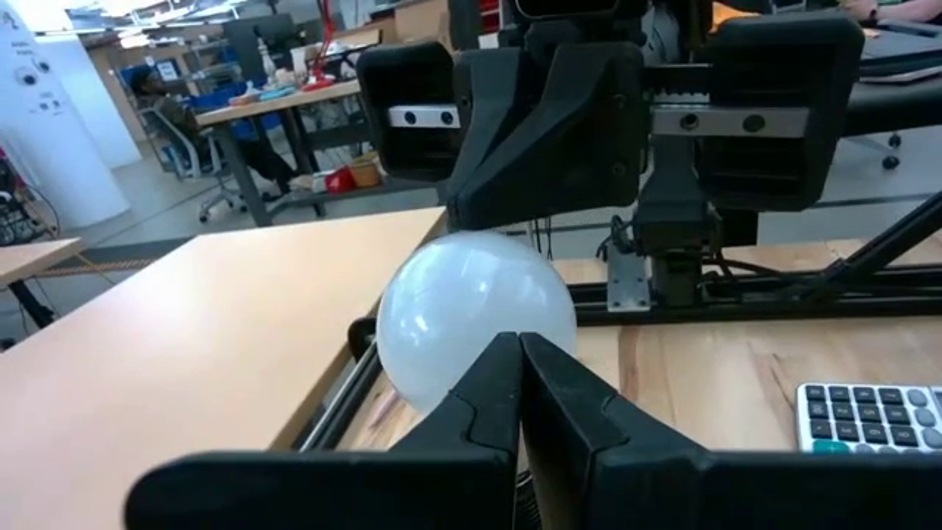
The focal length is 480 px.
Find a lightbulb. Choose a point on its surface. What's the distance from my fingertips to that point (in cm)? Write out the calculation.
Where the fingertips would meet: pixel (519, 353), depth ≈ 11.0 cm
Lightbulb: pixel (476, 287), depth ≈ 12.9 cm
Forward = object depth - fingertip depth = 12.9 - 11.0 = 1.9 cm
Right of the fingertips ≈ -1.0 cm
Down from the fingertips ≈ -1.4 cm
Straight-line distance = sqrt(forward^2 + right^2 + down^2) = sqrt(1.9^2 + (-1.0)^2 + (-1.4)^2) = 2.6 cm
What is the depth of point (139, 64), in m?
4.577
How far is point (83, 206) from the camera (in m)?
3.881
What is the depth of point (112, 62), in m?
4.554
